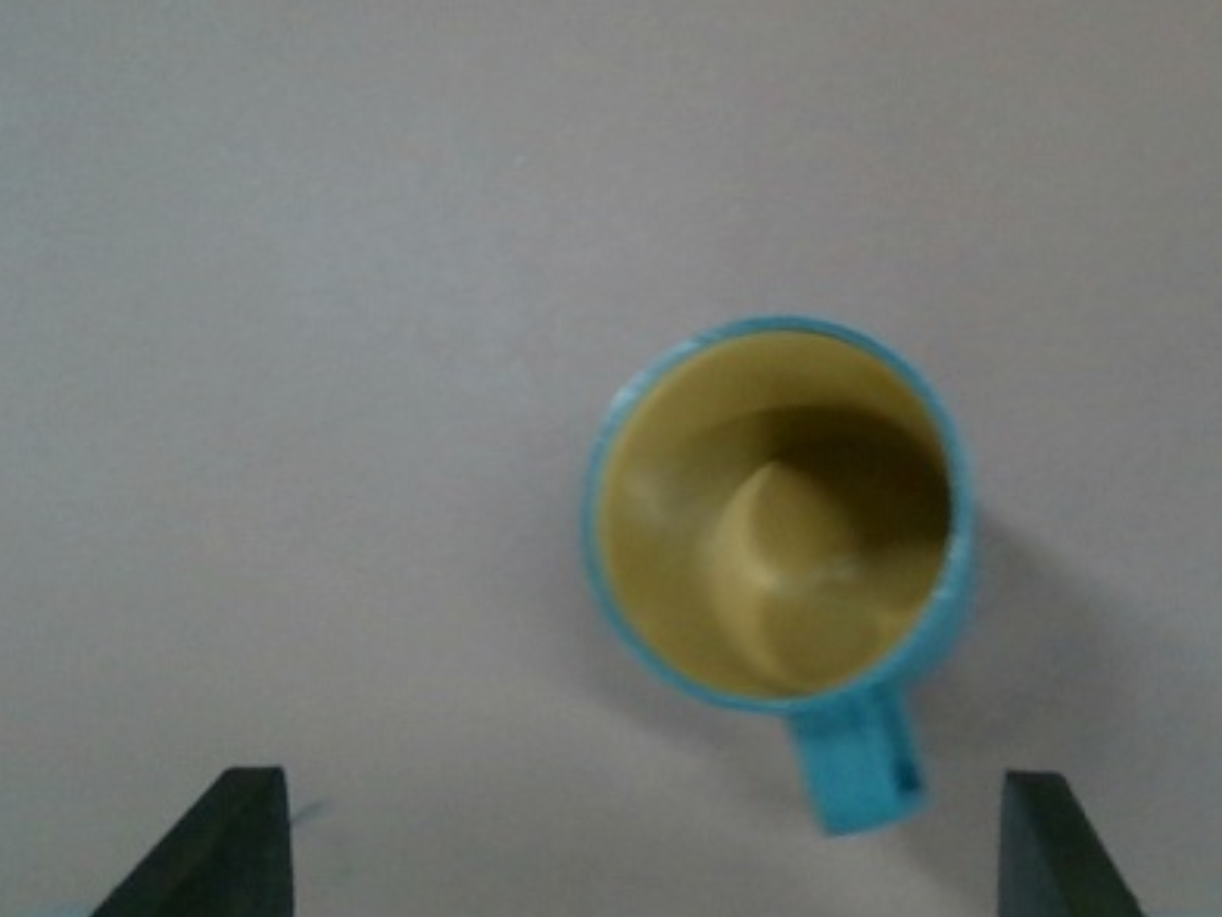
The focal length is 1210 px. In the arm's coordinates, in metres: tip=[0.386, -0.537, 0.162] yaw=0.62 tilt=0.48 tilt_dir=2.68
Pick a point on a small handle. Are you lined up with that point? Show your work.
Small handle: at (852, 743)
Where the gripper would land: (837, 816)
Error right in the picture ≈ 0.017 m
Error up in the picture ≈ 0.016 m
Picture right, in the arm's axes = (cos(yaw), sin(yaw)) = (cos(0.62), sin(0.62)) = (0.814, 0.581)
Picture up, in the arm's axes = (-sin(yaw), cos(yaw)) = (-0.581, 0.814)
Move = error right × picture right + error up × picture up = 0.017 × (0.814, 0.581) + 0.016 × (-0.581, 0.814) = (0.005, 0.023) m
New position = tip + move = (0.386, -0.537) + (0.005, 0.023) = (0.391, -0.514) m
Distance to move = √(0.005² + 0.023²) = 0.024 m
Lined up (within 0.02 m)? 0.024 ≥ 0.02, so no
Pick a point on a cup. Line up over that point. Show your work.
Cup: at (777, 519)
Where the gripper would land: (837, 816)
Error right in the picture ≈ -0.013 m
Error up in the picture ≈ 0.080 m
Picture right, in the arm's axes = (cos(yaw), sin(yaw)) = (cos(0.62), sin(0.62)) = (0.814, 0.581)
Picture up, in the arm's axes = (-sin(yaw), cos(yaw)) = (-0.581, 0.814)
Move = error right × picture right + error up × picture up = -0.013 × (0.814, 0.581) + 0.080 × (-0.581, 0.814) = (-0.057, 0.058) m
New position = tip + move = (0.386, -0.537) + (-0.057, 0.058) = (0.329, -0.479) m
Distance to move = √((-0.057)² + 0.058²) = 0.081 m
Already lined up (within 0.02 m)? 0.081 ≥ 0.02, so no
